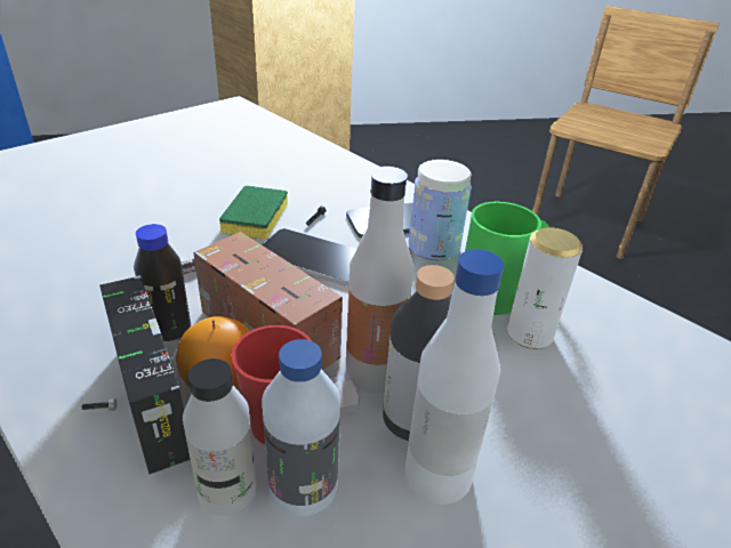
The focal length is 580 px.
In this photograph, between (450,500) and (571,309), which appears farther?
(571,309)

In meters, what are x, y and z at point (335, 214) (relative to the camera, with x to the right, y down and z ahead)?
(-0.046, -0.092, 0.884)

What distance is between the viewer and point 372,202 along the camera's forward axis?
19.23 inches

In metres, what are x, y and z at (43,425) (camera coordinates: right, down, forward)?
(-0.300, 0.141, 0.539)

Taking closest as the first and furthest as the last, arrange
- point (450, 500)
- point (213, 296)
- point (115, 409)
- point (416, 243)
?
1. point (450, 500)
2. point (115, 409)
3. point (213, 296)
4. point (416, 243)

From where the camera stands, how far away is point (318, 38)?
6.020 feet

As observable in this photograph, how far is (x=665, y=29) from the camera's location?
2251 mm

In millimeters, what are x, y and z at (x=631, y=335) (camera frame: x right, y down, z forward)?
(315, 73, 687)

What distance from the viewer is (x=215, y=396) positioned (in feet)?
1.336

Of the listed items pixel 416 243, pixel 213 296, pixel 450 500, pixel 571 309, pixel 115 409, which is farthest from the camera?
pixel 416 243

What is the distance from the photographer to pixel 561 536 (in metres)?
0.475

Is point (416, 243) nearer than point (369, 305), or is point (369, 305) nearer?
point (369, 305)

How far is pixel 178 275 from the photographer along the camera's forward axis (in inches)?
23.90

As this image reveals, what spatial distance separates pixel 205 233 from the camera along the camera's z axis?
82.1 centimetres

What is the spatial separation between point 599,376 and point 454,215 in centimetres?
26.3

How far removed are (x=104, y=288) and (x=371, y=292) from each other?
10.32 inches

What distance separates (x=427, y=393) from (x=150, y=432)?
23.1 centimetres

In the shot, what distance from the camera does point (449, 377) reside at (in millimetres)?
412

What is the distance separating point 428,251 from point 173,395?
0.417 m

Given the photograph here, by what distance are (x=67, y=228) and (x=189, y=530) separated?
52.1cm

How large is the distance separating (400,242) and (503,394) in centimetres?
21.1

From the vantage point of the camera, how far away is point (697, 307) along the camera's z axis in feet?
7.005

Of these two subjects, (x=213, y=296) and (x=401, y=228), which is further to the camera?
(x=213, y=296)
